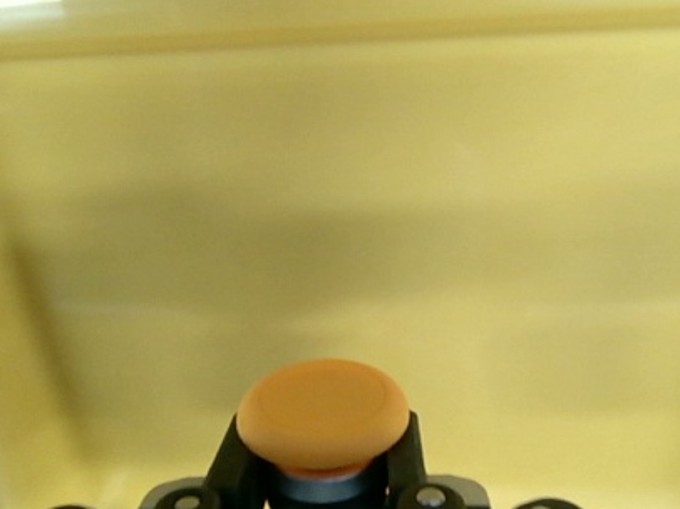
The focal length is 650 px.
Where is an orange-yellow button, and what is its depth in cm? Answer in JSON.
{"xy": [317, 414], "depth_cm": 14.4}
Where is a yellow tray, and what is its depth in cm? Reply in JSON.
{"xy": [582, 193], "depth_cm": 21.4}
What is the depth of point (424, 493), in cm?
11.8
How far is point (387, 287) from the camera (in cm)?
23.7
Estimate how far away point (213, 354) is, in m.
0.258
